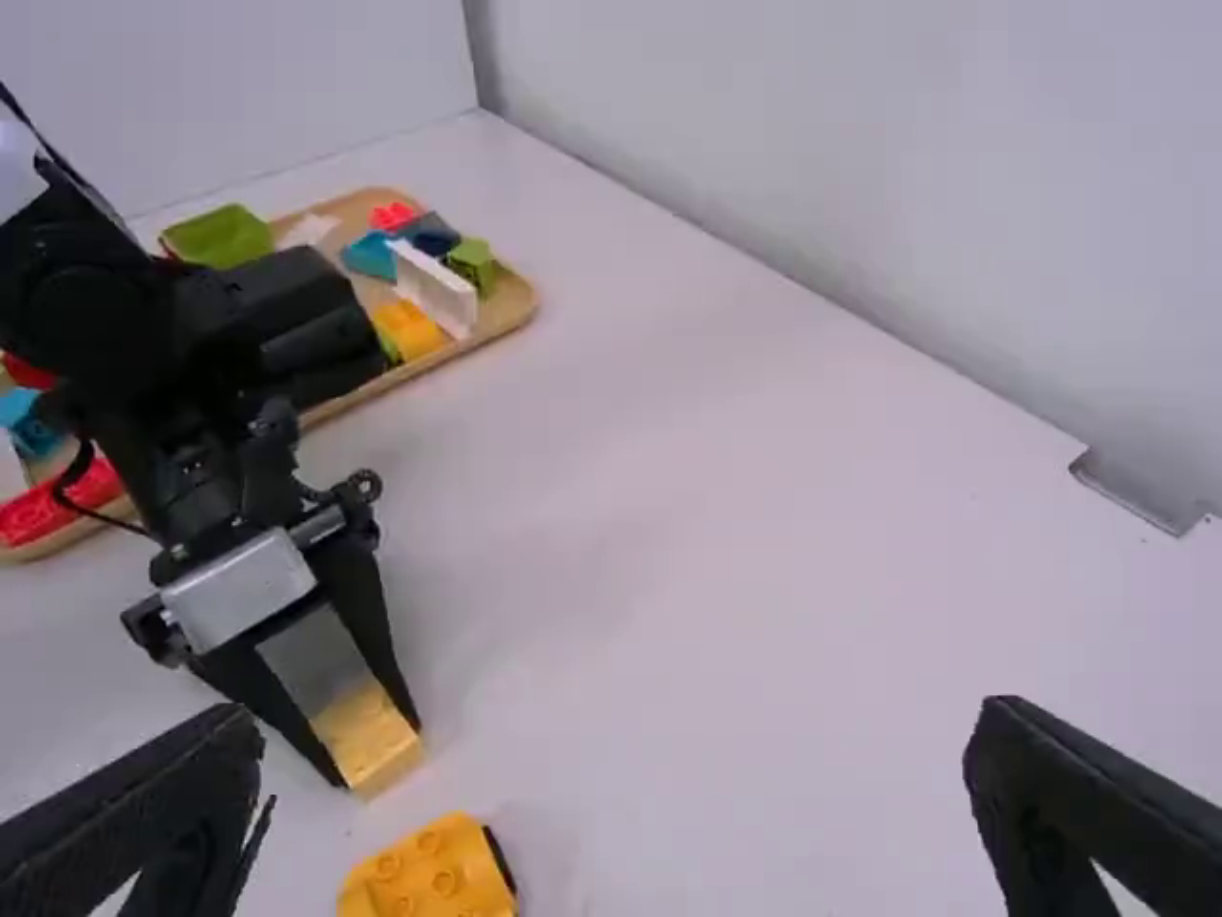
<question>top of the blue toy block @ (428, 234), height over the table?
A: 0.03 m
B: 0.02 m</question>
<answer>A</answer>
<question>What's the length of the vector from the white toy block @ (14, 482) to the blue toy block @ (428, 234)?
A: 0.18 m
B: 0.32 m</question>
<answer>B</answer>
